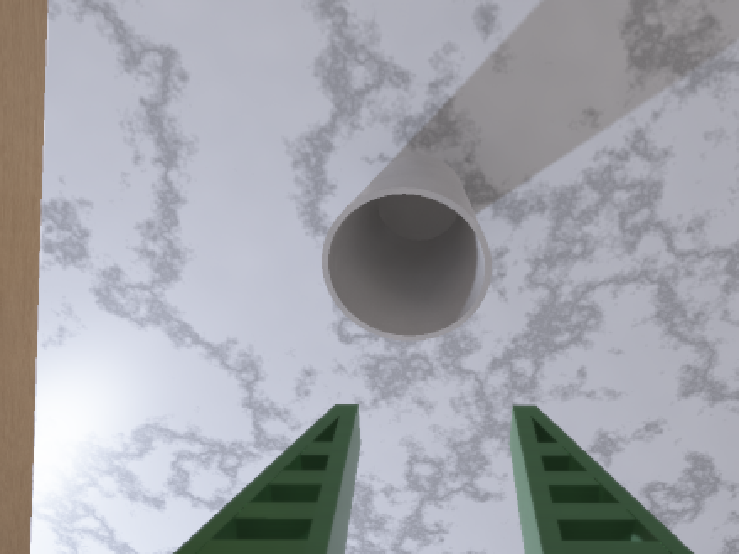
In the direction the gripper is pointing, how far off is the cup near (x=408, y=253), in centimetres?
Roughly 24.7 centimetres
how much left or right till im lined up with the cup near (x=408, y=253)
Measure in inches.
0.6 inches to the left
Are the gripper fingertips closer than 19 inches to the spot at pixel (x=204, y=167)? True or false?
True
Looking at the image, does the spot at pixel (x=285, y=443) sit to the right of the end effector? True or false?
False
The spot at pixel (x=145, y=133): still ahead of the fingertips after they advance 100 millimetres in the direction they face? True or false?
True
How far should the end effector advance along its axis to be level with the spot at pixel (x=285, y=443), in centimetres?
Roughly 27.3 centimetres
